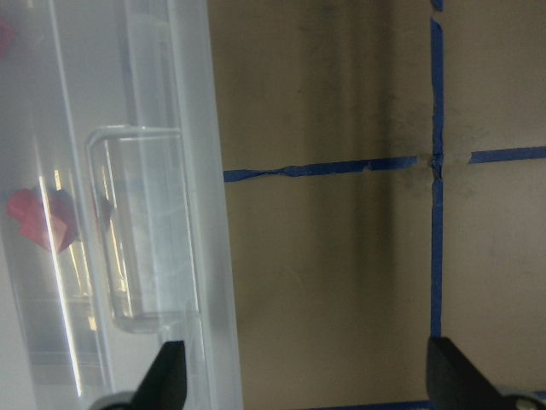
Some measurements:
What distance is pixel (368,316) from the camera at? Round it.
Answer:
I'd estimate 0.37 m.
depth from camera for pixel (292,37)
Round it.
Answer:
Somewhere near 0.32 m.
What is the distance between pixel (348,41) and pixel (370,183), measured point to point? Round it.
Answer:
Roughly 0.12 m in a straight line.
distance camera pixel (370,183)
Round it.
Answer:
Approximately 0.34 m.
the depth at pixel (474,75)? Round it.
Answer:
Around 0.32 m.
From the camera, how far is pixel (268,61)? Round it.
Answer:
It's 0.32 m away.
Now find how far pixel (474,75) is from pixel (328,13). Round it.
Answer:
Just about 0.13 m.
How far is pixel (292,37) located from pixel (268,61)? Round it.
Answer:
0.03 m or so.
